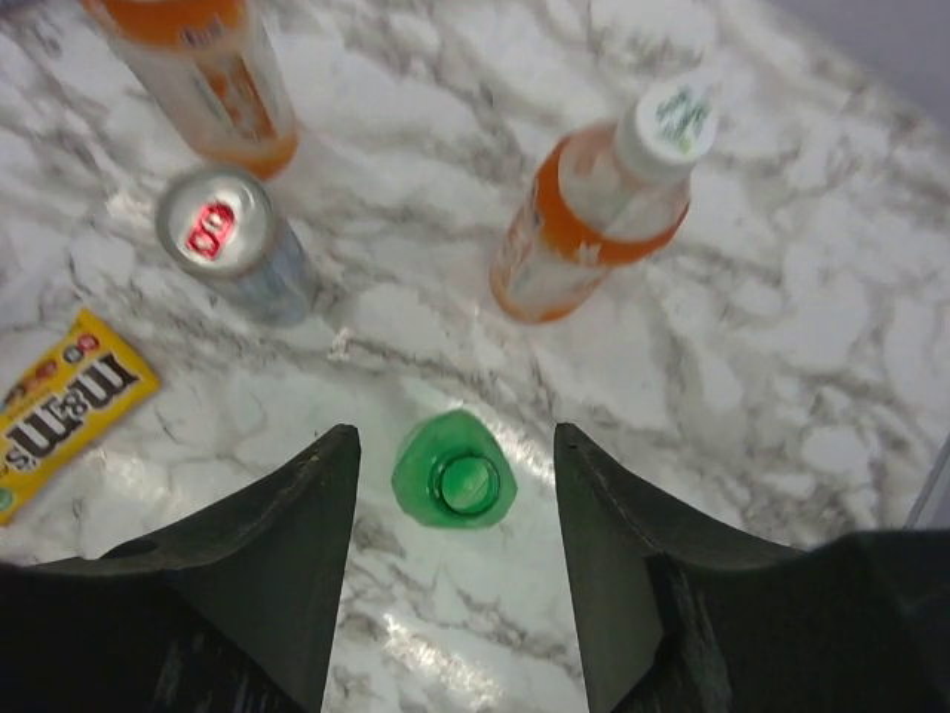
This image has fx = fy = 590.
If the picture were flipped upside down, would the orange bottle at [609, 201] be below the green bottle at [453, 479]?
yes
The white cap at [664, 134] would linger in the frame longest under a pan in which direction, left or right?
right
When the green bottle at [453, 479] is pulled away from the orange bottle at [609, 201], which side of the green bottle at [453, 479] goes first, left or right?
left
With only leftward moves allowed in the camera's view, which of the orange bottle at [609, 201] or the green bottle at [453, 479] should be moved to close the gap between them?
the orange bottle
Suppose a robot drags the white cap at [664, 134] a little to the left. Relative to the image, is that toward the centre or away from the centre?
toward the centre
